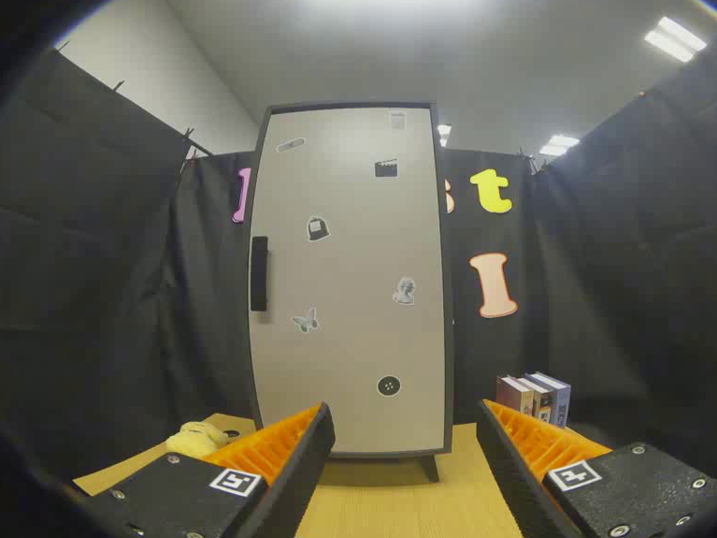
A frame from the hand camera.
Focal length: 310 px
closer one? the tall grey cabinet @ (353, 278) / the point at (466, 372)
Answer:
tall grey cabinet @ (353, 278)
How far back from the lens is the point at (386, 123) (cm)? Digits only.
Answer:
56.2
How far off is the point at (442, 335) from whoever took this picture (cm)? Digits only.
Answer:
49.9
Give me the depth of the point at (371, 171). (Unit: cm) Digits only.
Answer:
55.0
